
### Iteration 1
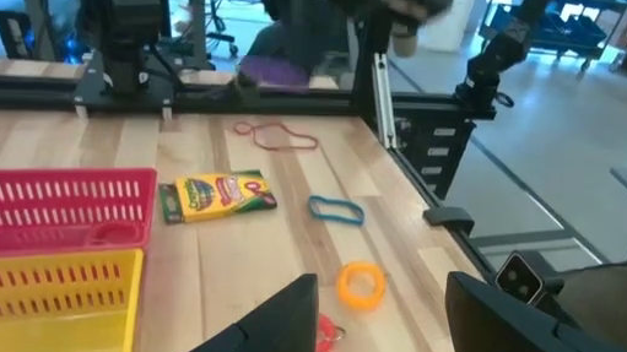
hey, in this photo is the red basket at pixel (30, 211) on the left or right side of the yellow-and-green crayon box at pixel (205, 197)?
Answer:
left
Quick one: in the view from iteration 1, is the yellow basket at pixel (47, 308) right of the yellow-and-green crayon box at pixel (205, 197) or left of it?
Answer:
left
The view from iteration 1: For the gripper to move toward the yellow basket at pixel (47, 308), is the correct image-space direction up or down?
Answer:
down

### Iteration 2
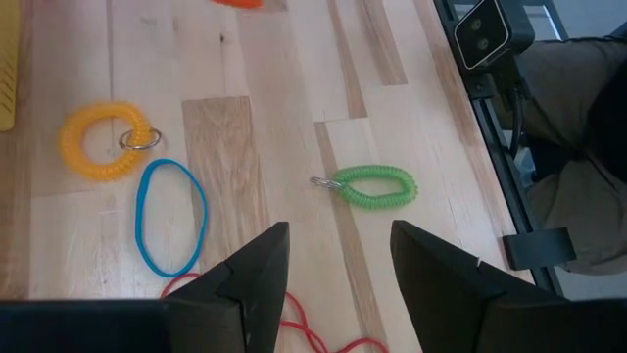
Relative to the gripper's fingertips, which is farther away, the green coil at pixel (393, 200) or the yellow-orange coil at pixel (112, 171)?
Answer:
yellow-orange coil
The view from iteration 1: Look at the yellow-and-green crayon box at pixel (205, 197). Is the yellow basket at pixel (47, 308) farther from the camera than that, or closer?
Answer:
closer
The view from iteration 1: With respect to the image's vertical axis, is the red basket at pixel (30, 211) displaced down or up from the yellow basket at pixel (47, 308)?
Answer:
up
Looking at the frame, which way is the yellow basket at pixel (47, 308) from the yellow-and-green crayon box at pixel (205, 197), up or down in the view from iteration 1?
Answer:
down
